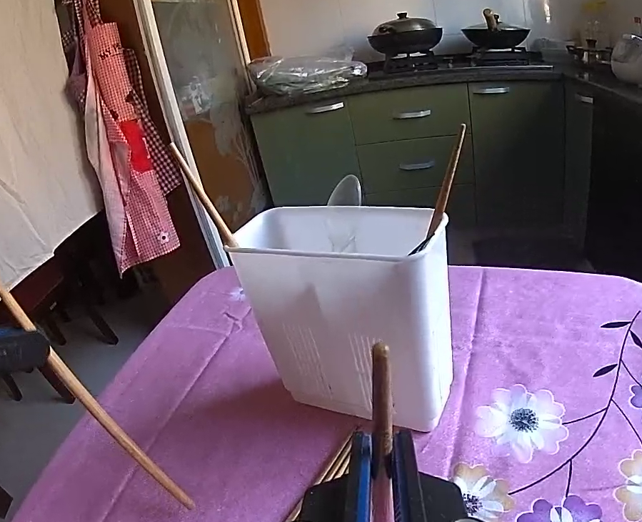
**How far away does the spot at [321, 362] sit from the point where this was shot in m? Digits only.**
0.318

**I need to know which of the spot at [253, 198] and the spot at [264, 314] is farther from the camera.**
spot at [253, 198]

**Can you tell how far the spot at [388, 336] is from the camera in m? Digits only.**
0.268

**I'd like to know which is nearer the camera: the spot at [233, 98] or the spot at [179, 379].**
spot at [179, 379]

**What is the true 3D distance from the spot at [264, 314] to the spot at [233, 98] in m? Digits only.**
1.585

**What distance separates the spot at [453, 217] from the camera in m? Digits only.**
1.884

